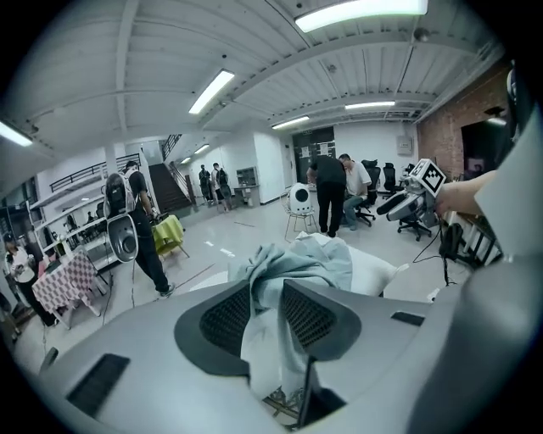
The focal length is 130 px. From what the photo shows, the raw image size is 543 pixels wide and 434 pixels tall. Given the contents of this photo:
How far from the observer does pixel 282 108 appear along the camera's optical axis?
300.3 cm

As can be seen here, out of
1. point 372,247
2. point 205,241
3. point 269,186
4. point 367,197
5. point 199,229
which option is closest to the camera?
point 372,247

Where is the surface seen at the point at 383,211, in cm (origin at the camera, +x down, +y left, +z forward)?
(-1.7, -35.0, 31.4)

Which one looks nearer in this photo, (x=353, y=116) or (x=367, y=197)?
(x=367, y=197)

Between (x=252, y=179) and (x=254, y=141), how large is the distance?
1223 millimetres

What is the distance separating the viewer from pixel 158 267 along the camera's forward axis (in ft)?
3.509

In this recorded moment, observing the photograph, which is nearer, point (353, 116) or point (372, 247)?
point (372, 247)

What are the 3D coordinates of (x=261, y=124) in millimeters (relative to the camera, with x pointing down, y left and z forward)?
(-3103, 224, 3704)

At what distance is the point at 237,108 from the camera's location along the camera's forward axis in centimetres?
260.4

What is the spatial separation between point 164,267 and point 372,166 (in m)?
4.232

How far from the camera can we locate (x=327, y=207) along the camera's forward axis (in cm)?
170.2

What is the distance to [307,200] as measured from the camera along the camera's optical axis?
1700 millimetres

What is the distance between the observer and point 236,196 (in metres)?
4.602

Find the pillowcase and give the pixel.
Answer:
(292, 263)

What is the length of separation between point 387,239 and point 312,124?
177.27 inches

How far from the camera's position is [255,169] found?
3.948 metres

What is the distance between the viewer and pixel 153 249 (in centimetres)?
104.9

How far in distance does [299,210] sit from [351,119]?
427.3cm
